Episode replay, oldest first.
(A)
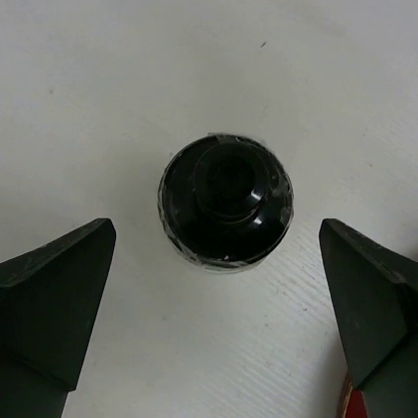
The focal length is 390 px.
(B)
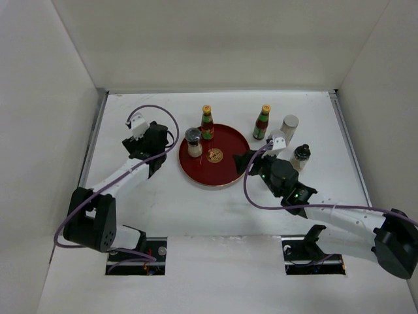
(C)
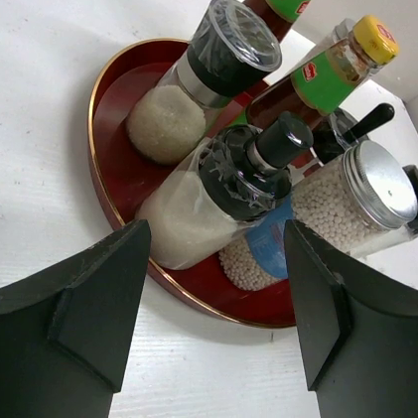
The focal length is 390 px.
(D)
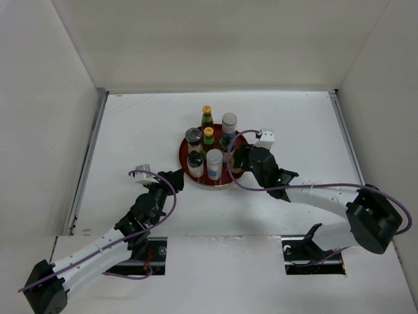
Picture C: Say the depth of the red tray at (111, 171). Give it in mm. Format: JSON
{"value_mm": 301}
